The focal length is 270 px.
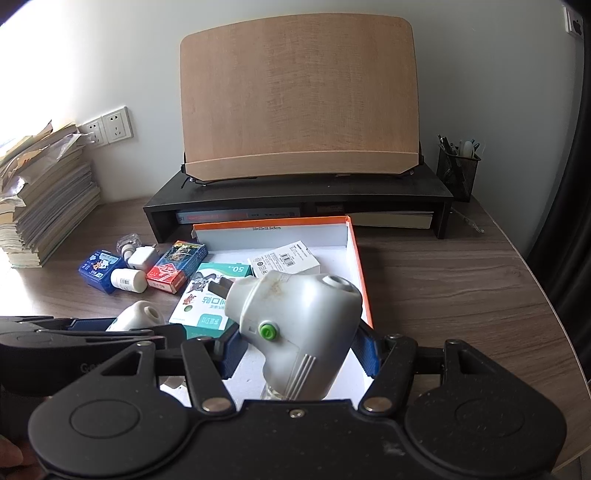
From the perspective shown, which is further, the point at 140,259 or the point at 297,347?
the point at 140,259

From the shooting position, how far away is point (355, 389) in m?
0.232

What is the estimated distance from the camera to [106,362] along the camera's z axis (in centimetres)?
6.8

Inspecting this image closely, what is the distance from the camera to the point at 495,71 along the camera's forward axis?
0.366 m

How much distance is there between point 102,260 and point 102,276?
0.045m

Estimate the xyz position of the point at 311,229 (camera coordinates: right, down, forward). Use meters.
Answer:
(0.020, -0.040, 0.383)

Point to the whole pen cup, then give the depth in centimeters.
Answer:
[458, 170], 45.0 centimeters

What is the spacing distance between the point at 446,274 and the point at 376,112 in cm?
26.2

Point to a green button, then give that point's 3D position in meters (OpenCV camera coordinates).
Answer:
[268, 332], at (-0.012, 0.030, 0.111)

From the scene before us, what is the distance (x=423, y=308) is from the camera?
0.979 ft

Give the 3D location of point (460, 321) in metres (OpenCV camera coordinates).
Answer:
(0.192, 0.073, 0.276)

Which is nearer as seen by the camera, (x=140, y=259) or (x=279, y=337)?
(x=279, y=337)

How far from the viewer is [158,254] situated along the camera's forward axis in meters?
0.403

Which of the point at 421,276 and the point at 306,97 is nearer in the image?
the point at 421,276

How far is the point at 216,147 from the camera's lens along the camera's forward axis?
0.416m

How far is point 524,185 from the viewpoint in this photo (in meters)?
0.513

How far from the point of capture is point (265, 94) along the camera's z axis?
1.227ft

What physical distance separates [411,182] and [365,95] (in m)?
0.152

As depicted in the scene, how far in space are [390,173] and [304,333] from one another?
1.174 feet
